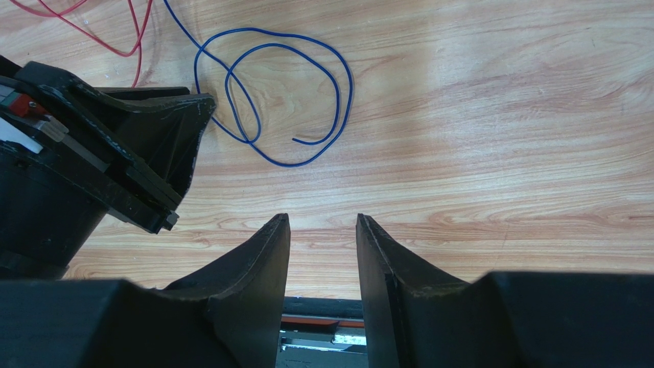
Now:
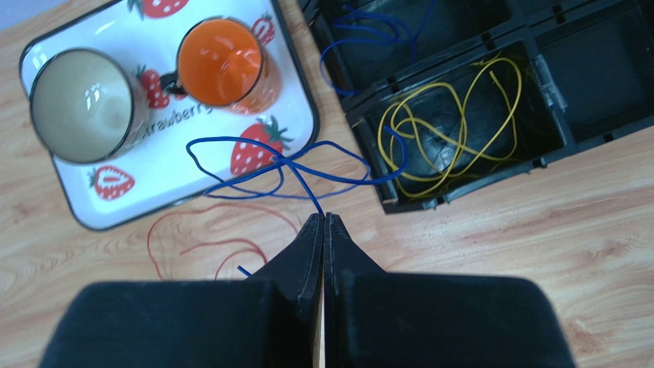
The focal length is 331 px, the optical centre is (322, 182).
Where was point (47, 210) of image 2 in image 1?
out of view
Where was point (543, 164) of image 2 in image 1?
out of view
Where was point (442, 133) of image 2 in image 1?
out of view
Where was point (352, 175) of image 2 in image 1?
out of view
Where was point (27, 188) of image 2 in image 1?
out of view
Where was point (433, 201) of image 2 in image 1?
out of view
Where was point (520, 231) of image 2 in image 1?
out of view
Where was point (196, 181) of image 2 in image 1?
out of view
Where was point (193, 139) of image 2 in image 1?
out of view
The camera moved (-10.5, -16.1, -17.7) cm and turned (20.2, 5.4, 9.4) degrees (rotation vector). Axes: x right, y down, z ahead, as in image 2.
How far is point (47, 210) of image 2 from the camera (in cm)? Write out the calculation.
Match in image 1: out of view, so can't triangulate
Estimated depth: about 45.9 cm
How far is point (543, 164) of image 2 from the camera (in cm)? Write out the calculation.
Match in image 1: out of view, so can't triangulate
Estimated depth: about 28.9 cm
